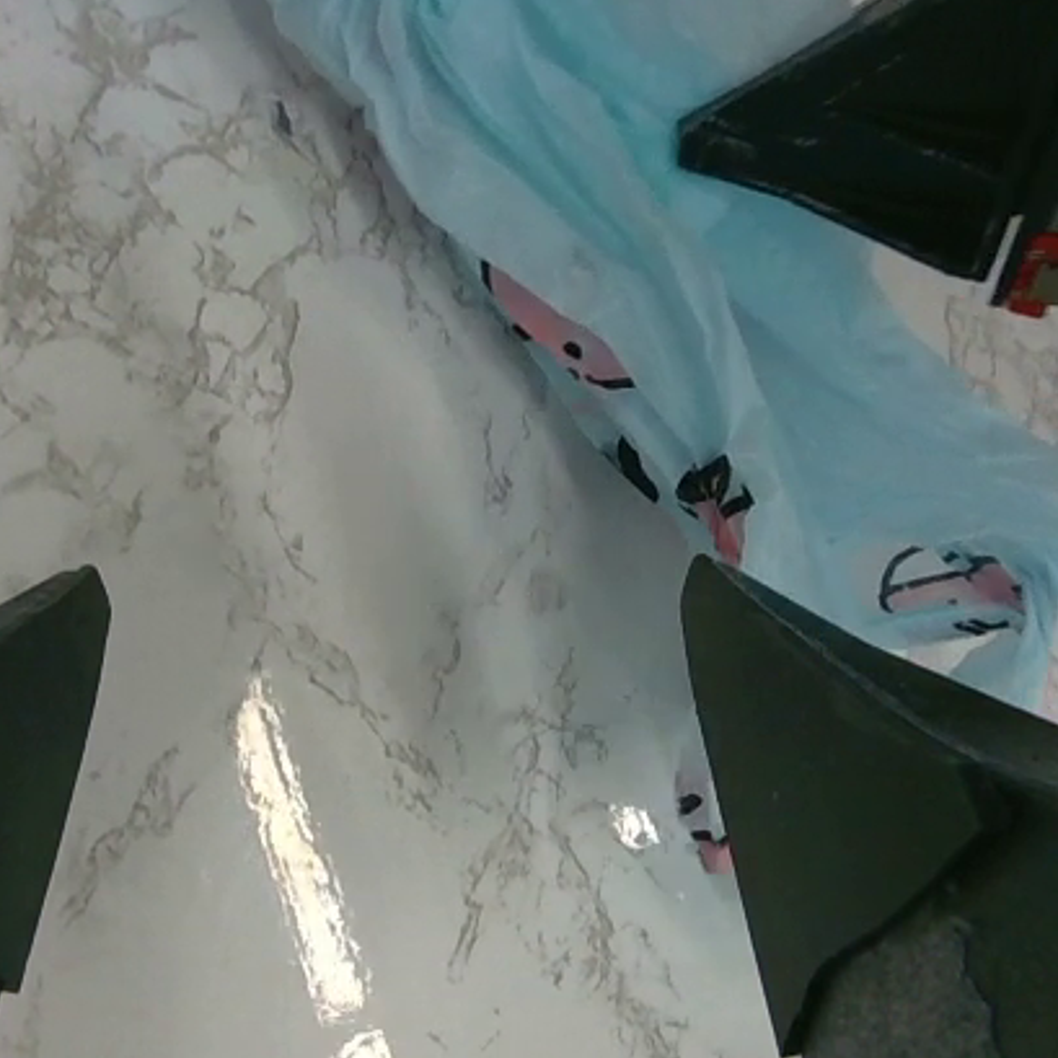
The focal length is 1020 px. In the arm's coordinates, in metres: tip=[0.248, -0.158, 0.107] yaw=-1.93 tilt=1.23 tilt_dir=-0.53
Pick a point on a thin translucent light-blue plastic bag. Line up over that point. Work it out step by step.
Thin translucent light-blue plastic bag: at (526, 6)
Where the gripper would land: (217, 663)
Offset right in the image: about 0.055 m
Offset up in the image: about 0.157 m
Image right, in the arm's axes = (cos(yaw), sin(yaw)) = (cos(-1.93), sin(-1.93)) = (-0.352, -0.936)
Image up, in the arm's axes = (-sin(yaw), cos(yaw)) = (0.936, -0.352)
Move = offset right * image right + offset up * image up = 0.055 * (-0.352, -0.936) + 0.157 * (0.936, -0.352) = (0.128, -0.107) m
Goal = tip + move = (0.248, -0.158) + (0.128, -0.107) = (0.376, -0.265) m
Length of the move = sqrt(0.128^2 + (-0.107)^2) = 0.167 m
Lined up already (within 0.02 m)? 0.167 >= 0.02, so no
